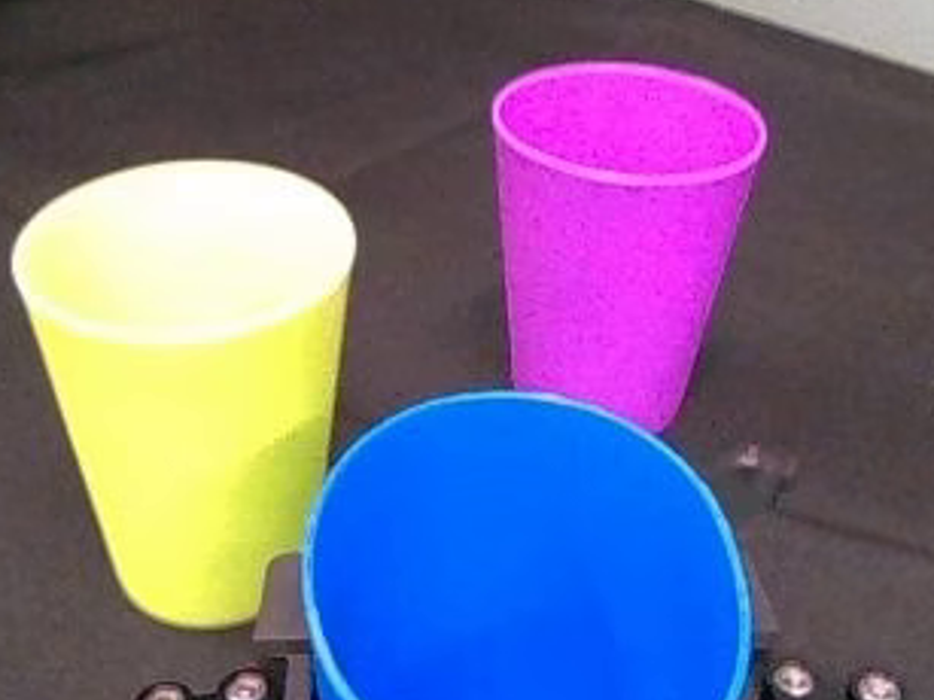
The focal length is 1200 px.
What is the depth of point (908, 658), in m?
0.248
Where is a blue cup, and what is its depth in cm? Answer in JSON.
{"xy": [524, 576], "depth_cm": 18.4}
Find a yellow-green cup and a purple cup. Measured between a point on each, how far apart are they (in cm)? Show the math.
Yellow-green cup: pixel (181, 287), depth ≈ 26.0 cm
Purple cup: pixel (585, 199), depth ≈ 25.8 cm
Difference across the image ≈ 8.9 cm
Depth difference = 26.0 - 25.8 = 0.2 cm
Straight-line distance = sqrt(difference across the image^2 + depth difference^2) = sqrt(8.9^2 + 0.2^2) = 8.9 cm
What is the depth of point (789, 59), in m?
0.526
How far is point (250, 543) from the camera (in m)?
0.236
